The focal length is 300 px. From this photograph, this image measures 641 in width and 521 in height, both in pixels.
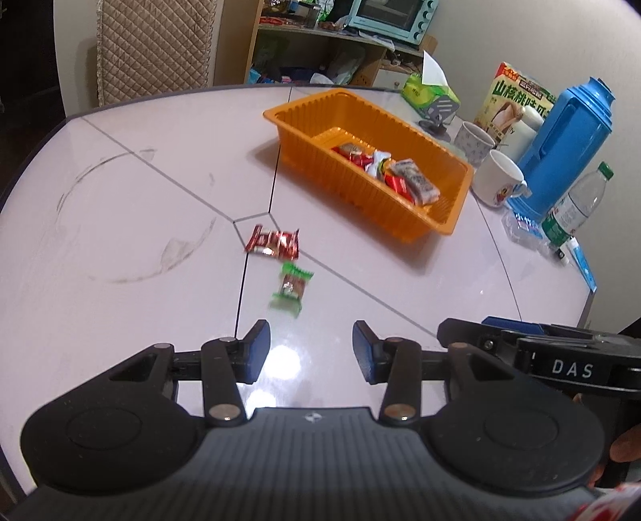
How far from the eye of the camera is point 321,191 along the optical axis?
0.393m

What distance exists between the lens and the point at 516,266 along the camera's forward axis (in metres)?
0.420

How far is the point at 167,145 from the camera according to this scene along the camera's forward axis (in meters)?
0.376

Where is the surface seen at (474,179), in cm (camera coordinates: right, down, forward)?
(30.7, -14.0, 49.6)

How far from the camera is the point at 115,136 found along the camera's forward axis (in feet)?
1.198

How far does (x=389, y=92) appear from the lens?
72.8 centimetres

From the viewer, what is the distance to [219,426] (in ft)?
0.184

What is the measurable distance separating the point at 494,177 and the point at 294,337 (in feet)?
1.445

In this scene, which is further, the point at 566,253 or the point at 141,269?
the point at 566,253

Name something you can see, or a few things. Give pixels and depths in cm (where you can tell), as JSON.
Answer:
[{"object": "orange plastic tray", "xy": [298, 108], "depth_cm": 39.4}, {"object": "water bottle", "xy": [577, 204]}, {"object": "toaster oven", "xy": [393, 15], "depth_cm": 99.4}, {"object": "tissue pack", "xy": [431, 90], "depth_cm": 62.5}, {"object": "blue thermos", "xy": [568, 136]}, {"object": "snack box", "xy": [517, 95], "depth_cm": 53.4}]

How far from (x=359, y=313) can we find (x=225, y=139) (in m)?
0.314

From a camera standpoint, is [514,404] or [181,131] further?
[181,131]

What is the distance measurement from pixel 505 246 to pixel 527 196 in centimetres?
16.4

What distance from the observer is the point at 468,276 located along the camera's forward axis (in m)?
0.373

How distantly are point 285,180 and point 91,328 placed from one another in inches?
11.53

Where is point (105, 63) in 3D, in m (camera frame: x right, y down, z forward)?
(-0.716, -0.657, 0.684)

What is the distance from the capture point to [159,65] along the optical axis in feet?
2.677

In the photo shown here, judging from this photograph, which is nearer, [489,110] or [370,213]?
[370,213]
